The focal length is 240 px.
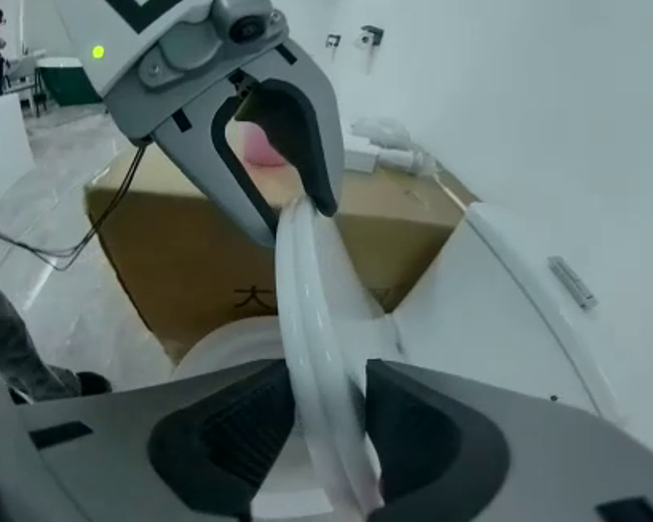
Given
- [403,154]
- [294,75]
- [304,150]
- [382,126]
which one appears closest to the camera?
[294,75]

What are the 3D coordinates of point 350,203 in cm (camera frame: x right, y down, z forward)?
(4.1, -9.9, 40.4)

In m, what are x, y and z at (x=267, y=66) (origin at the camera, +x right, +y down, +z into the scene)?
(-0.035, -0.112, 0.113)

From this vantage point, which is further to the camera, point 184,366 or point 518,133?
point 518,133

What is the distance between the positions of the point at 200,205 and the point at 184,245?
0.087 meters

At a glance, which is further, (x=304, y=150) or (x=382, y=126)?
(x=382, y=126)

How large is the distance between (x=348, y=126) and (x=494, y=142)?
0.430 metres

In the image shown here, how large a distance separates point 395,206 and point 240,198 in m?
0.364

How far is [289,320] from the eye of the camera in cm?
10.5

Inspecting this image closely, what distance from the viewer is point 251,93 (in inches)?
4.99

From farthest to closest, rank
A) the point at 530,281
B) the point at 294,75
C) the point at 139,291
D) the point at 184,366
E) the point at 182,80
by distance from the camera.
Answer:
1. the point at 139,291
2. the point at 184,366
3. the point at 530,281
4. the point at 294,75
5. the point at 182,80

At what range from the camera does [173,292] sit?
17.38 inches

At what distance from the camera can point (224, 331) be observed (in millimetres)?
450

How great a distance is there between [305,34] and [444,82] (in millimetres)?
3125

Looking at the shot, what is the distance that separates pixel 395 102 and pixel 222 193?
1.182 metres

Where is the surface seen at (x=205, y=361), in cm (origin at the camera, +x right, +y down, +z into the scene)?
(-21.9, 18.4, 40.0)

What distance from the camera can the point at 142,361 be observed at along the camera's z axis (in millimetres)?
601

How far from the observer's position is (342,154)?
0.157 meters

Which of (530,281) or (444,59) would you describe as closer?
(530,281)

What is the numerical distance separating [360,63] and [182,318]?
184.7 cm

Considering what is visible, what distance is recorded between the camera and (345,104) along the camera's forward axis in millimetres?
1625

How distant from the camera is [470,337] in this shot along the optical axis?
32.8 centimetres

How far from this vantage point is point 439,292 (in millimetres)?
400
